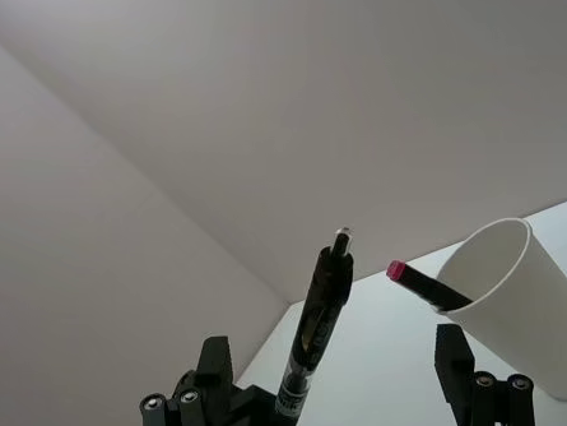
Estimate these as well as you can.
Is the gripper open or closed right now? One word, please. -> Open
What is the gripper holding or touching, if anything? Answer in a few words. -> Nothing gripped; maybe touching a black pen
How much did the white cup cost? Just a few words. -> Can't tell from the photo
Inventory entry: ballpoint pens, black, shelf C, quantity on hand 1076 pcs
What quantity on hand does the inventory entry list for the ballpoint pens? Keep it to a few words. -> 1076 pcs
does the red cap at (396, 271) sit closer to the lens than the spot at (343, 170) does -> yes
